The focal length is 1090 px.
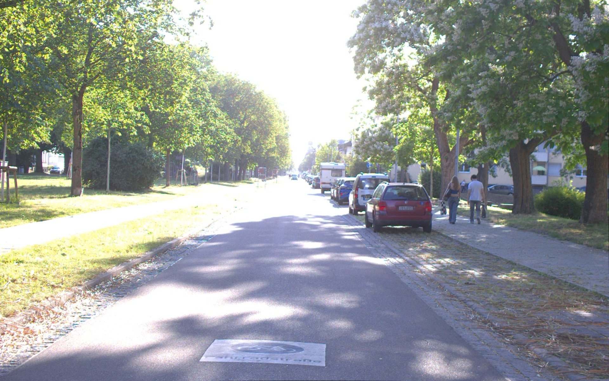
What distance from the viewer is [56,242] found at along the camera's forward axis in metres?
19.8

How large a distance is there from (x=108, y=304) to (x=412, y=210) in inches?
766

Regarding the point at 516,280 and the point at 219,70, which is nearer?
the point at 516,280

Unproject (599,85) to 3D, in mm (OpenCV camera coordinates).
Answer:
(6501, -2198, 23835)

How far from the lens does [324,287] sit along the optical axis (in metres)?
15.2

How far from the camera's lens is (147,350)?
9149 mm

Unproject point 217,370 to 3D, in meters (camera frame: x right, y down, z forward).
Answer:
(-0.64, 1.38, 8.23)

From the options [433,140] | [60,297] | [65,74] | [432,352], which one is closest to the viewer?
[432,352]

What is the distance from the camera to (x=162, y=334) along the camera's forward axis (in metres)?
10.1

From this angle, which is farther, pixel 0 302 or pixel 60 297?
pixel 60 297

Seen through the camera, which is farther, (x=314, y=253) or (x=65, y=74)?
(x=65, y=74)

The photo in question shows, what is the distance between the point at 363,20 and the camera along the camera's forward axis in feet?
194

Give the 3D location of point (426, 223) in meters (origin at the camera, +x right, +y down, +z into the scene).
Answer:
(3.58, 1.07, 31.30)

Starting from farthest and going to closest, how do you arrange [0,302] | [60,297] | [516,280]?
[516,280]
[60,297]
[0,302]

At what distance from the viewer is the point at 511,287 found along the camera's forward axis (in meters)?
16.3

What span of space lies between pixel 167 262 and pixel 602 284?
739 centimetres

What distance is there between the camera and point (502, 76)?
3400 cm

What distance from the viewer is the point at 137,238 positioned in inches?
912

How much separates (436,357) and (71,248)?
36.3ft

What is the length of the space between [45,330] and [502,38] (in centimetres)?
2607

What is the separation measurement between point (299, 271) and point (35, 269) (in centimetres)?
450

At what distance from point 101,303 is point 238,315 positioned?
6.58 feet

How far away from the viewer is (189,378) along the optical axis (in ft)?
26.1
